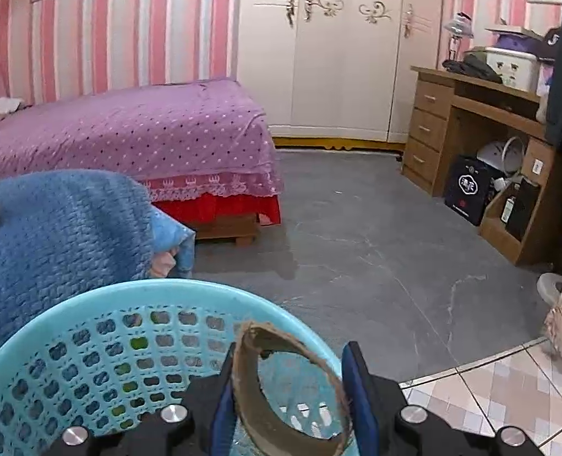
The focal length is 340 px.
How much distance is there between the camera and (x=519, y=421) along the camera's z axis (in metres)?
0.59

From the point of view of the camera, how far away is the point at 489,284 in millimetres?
1109

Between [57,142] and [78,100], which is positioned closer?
[57,142]

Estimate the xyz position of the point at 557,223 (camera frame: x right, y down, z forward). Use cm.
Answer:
(122.3, -5.6, 113.9)

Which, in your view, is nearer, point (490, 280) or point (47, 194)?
point (47, 194)

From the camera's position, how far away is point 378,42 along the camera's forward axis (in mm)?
2233

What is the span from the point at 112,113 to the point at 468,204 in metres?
1.70

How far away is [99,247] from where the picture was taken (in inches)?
14.57

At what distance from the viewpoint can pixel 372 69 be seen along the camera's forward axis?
233.3cm

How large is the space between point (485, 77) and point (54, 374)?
6.667 feet

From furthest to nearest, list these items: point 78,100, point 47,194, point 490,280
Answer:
1. point 78,100
2. point 490,280
3. point 47,194

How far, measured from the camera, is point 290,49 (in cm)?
217.1

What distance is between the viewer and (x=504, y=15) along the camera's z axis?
5.167 ft

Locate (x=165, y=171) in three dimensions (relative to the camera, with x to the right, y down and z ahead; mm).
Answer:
(-359, -180, 1013)

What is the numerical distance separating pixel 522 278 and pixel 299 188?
3.930ft

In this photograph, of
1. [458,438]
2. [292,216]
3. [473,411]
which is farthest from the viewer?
[292,216]

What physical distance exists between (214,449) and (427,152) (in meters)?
2.08

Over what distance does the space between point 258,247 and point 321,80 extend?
63.50 inches

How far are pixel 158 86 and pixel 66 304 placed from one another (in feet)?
7.95

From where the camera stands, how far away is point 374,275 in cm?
113.7

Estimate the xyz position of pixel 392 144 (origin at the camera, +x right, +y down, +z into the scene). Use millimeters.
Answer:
(902, -701, 2632)

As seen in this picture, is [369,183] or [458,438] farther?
[369,183]

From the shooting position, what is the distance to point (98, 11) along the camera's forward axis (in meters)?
2.19
